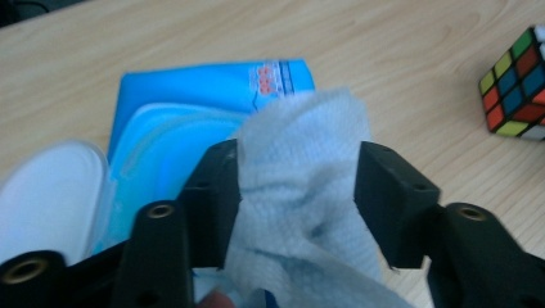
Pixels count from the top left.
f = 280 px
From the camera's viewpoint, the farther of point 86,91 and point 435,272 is point 86,91.
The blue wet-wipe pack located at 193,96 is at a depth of 15.4 cm.
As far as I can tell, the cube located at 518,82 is 19.7 cm from the camera.
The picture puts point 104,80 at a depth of 25.3 cm.
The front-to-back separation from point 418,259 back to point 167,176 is 4.6 cm.
